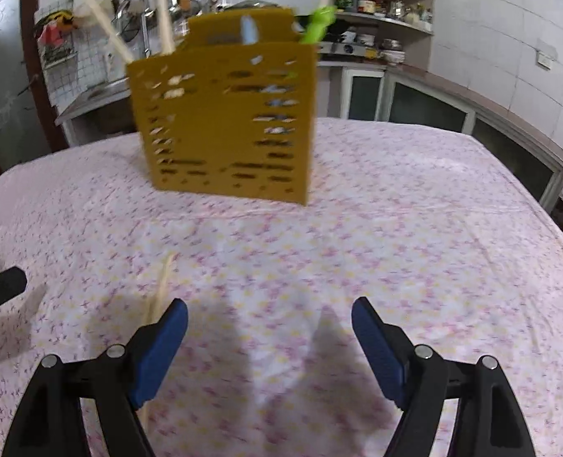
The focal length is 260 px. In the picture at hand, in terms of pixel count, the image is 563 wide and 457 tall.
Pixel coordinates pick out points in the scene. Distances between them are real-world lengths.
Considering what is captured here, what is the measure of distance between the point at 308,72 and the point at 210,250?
0.14 m

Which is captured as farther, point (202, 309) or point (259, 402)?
point (202, 309)

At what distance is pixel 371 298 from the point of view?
0.15m

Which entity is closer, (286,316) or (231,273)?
(286,316)

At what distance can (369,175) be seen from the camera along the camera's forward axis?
9.76 inches

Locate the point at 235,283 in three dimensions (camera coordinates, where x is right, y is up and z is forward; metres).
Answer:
(-0.029, -0.034, 0.156)

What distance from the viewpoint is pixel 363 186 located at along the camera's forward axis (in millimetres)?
234

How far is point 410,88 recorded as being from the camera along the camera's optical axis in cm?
106.4

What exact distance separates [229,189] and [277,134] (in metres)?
0.07

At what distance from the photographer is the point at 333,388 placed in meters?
0.11

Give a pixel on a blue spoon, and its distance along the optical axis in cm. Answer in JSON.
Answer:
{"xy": [249, 31], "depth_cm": 16.6}

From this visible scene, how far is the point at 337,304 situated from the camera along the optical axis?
145mm

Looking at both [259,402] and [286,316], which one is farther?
[286,316]

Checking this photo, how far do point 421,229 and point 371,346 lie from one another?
13.9cm

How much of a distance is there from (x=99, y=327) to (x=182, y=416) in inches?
3.17

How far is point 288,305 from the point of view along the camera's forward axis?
145mm

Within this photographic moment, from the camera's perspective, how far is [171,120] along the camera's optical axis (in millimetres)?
181

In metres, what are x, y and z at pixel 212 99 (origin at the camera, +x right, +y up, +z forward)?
(-0.049, 0.095, 0.165)

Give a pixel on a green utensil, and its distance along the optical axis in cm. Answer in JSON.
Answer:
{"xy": [319, 23], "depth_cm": 15.9}
